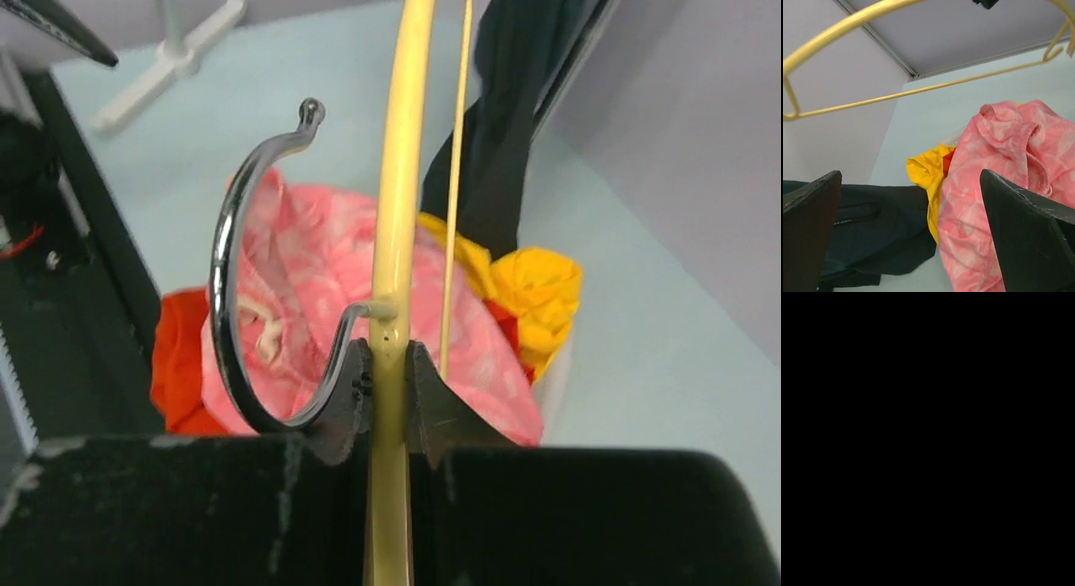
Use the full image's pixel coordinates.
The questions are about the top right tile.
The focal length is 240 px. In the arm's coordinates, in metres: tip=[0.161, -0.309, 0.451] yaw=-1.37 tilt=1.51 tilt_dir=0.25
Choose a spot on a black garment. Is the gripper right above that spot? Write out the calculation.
Black garment: pixel (857, 225)
Where the gripper would land: (1056, 261)
Offset right in the picture ≈ -0.252 m
Offset up in the picture ≈ 0.051 m
Picture right, in the arm's axes = (cos(yaw), sin(yaw)) = (cos(-1.37), sin(-1.37)) = (0.199, -0.980)
Picture up, in the arm's axes = (-sin(yaw), cos(yaw)) = (0.980, 0.199)
Move = offset right × picture right + offset up × picture up = -0.252 × (0.199, -0.980) + 0.051 × (0.980, 0.199) = (0.000, 0.257) m
New position = tip + move = (0.161, -0.309) + (0.000, 0.257) = (0.161, -0.052) m
Distance to move = √(0.000² + 0.257²) = 0.257 m
Lined up (within 0.02 m)? 0.257 ≥ 0.02, so no
